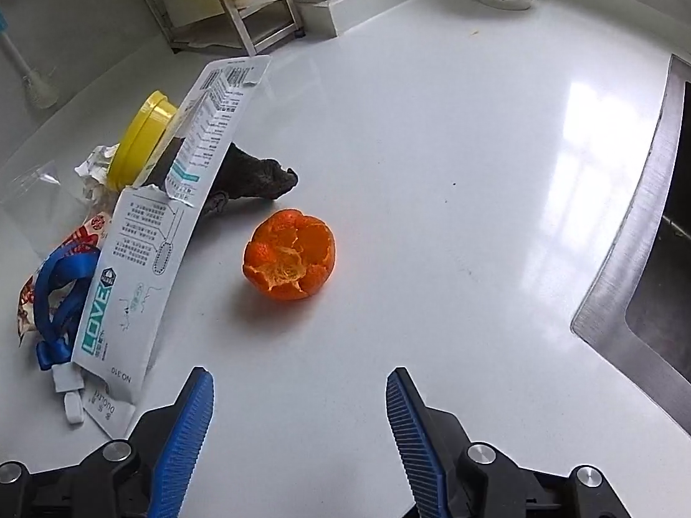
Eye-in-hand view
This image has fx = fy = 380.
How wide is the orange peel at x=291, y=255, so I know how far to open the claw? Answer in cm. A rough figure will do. I'd put it at 4 cm.
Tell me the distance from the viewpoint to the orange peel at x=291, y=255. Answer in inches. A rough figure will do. It's about 7 in away.
